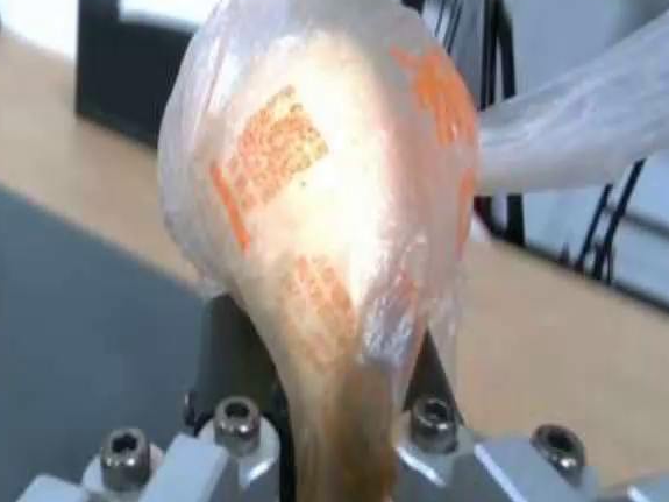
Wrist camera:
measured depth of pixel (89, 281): 36.8 centimeters.
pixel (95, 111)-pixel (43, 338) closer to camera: Pixel (43, 338).
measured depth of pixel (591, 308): 55.5 centimeters.
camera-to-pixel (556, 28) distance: 257.7 centimeters.
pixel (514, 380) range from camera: 42.4 centimeters.
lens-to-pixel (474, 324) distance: 46.8 centimeters.
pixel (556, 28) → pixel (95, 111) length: 242.1 centimeters.
